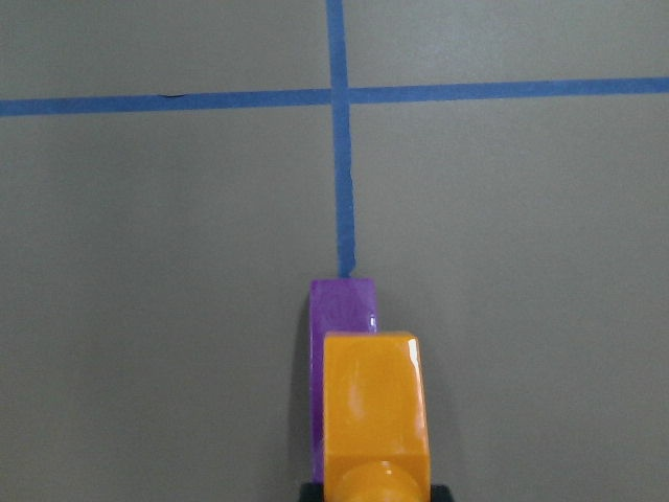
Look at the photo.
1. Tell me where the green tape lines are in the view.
The tape lines are blue, not green, and they run across and down the upper part of the view.
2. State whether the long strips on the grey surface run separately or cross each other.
They cross each other near the top of the picture.
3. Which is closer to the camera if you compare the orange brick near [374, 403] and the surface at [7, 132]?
The orange brick near [374, 403].
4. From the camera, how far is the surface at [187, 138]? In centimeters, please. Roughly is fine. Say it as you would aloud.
Twenty-seven centimetres.
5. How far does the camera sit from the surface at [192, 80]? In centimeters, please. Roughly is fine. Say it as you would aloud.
Twenty-eight centimetres.
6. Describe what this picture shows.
An orange block is held close to the camera at the bottom, partly covering a purple block on a plain grey surface marked with crossing blue lines.
